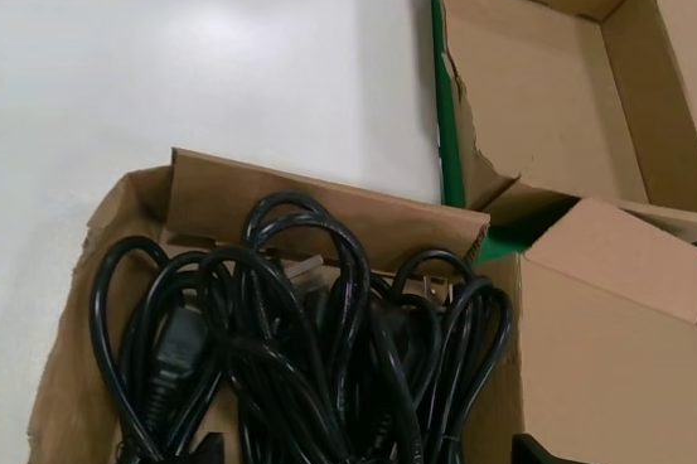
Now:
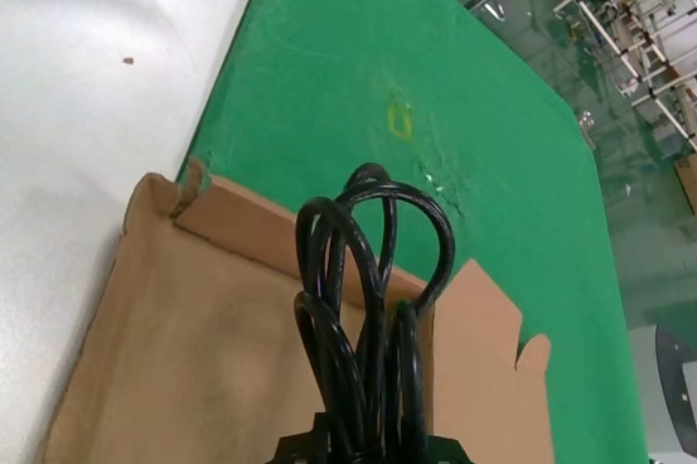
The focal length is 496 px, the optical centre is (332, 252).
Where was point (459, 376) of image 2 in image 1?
[687, 37]
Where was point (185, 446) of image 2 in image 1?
[501, 97]
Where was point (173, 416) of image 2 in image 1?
[487, 80]
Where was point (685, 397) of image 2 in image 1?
out of view
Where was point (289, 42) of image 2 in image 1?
out of view
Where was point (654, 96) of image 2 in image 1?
out of view
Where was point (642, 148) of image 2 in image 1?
out of view
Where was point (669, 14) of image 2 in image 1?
out of view
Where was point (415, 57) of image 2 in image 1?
out of view
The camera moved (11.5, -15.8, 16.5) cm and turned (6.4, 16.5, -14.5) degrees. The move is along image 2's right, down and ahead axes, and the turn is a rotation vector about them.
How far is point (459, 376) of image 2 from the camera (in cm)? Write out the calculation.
Match in image 1: (687, 37)
Lens distortion: small
Corrected for the turn = (687, 37) rotated by (-6.4, -16.5, 14.5) degrees = (525, 188)
Disparity in y = 188 - 376 = -188 px
Pixels from centre = 188 - 252 = -64 px
Depth = (focal length · move down - pixels from centre · move ahead) / disparity = (496 · (-15.8) - (-64) · 16.5) / (-188) = (-7836.8 - (-1056)) / (-188) = -6780.8 / (-188) = 36.1 cm
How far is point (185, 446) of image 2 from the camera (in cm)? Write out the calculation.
Match in image 1: (501, 97)
Lens distortion: small
Corrected for the turn = (501, 97) rotated by (-6.4, -16.5, 14.5) degrees = (375, 189)
Disparity in y = 189 - 446 = -257 px
Pixels from centre = 189 - 252 = -63 px
Depth = (focal length · move down - pixels from centre · move ahead) / disparity = (496 · (-15.8) - (-63) · 16.5) / (-257) = (-7836.8 - (-1039.5)) / (-257) = -6797.3 / (-257) = 26.4 cm
